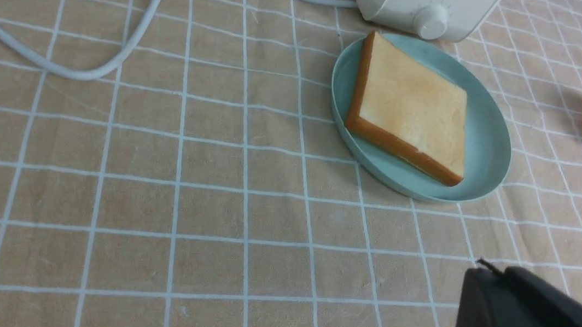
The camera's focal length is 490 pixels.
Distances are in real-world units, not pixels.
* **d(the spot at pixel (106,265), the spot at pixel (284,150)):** 161 millimeters
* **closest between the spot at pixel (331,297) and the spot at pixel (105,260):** the spot at pixel (105,260)
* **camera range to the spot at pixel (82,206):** 306 millimeters
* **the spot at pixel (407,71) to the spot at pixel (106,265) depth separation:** 150 millimeters
